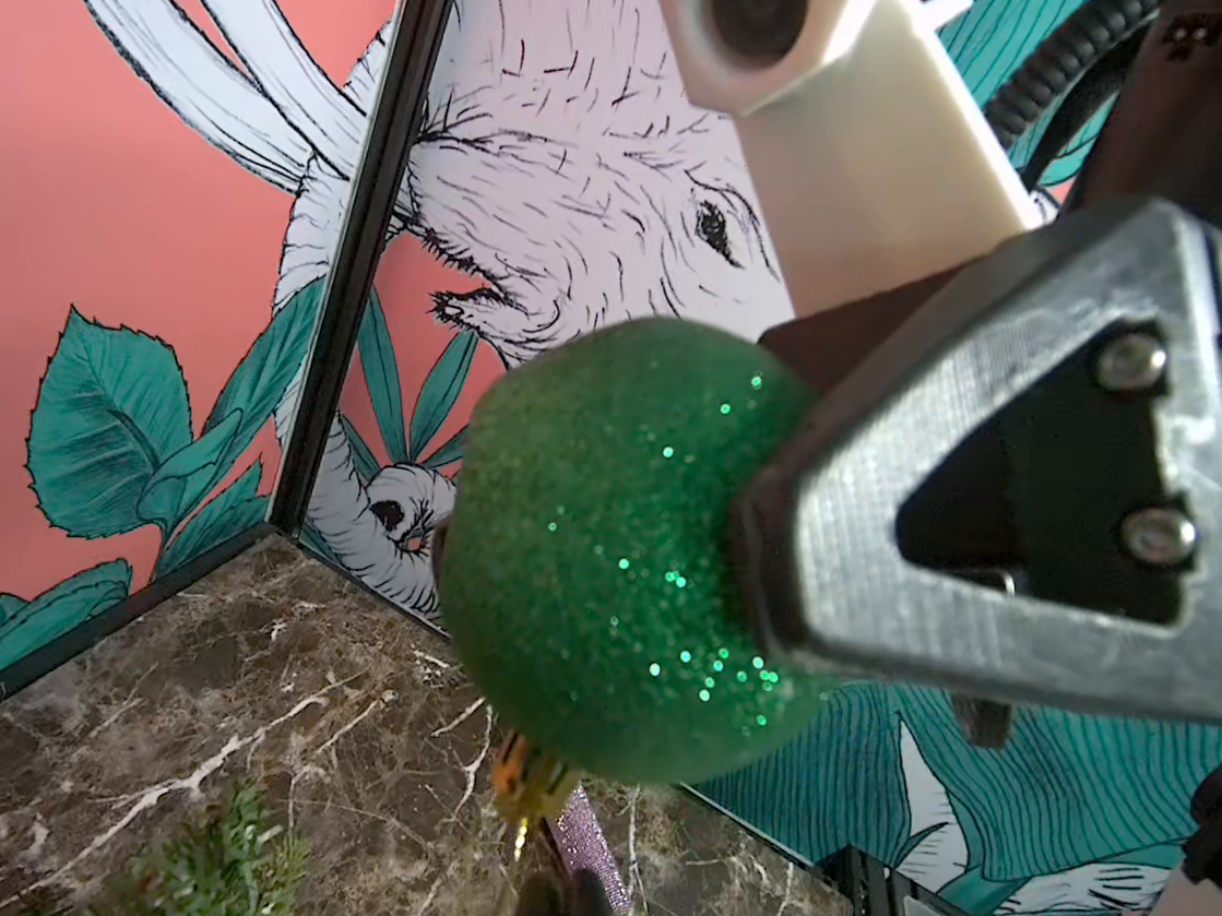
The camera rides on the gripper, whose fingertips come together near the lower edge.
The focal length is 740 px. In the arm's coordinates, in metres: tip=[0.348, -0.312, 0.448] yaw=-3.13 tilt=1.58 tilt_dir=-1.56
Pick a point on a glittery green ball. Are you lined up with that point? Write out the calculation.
Glittery green ball: pixel (626, 432)
Going straight down, the gripper lands at: (561, 907)
Gap right in the picture ≈ -0.015 m (as if seen from straight overhead; perspective puts the point's pixel right of the landing spot)
Gap up in the picture ≈ 0.009 m
Picture right, in the arm's axes = (cos(yaw), sin(yaw)) = (cos(-3.13), sin(-3.13)) = (-1.000, -0.012)
Picture up, in the arm's axes = (-sin(yaw), cos(yaw)) = (0.012, -1.000)
Move = gap right × picture right + gap up × picture up = -0.015 × (-1.000, -0.012) + 0.009 × (0.012, -1.000) = (0.015, -0.009) m
Target = tip + move = (0.348, -0.312) + (0.015, -0.009) = (0.363, -0.321) m
Distance to move = √(0.015² + (-0.009)²) = 0.017 m
Lined up (within 0.02 m)? 0.017 < 0.02, so yes
